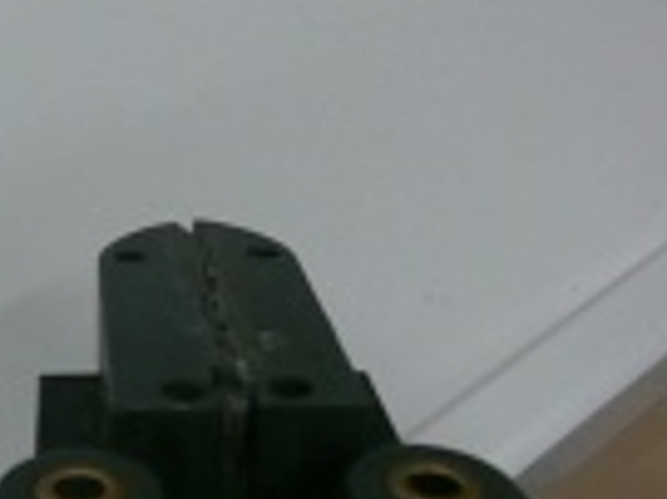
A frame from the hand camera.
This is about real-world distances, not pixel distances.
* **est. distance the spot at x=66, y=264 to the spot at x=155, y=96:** 37 millimeters
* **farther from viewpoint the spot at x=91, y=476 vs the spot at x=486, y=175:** the spot at x=486, y=175
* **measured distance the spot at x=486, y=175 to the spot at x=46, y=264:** 51 millimeters
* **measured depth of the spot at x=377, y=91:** 143 millimeters
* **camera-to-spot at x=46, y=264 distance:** 106 millimeters
